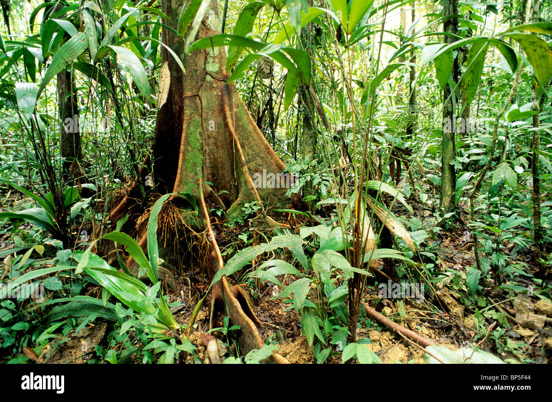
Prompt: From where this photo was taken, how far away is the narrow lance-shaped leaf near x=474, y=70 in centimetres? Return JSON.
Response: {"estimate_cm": 154}

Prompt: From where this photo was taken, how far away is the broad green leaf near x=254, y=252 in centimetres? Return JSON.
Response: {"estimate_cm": 159}

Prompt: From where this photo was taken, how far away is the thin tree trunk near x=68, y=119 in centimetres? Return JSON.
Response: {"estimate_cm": 295}

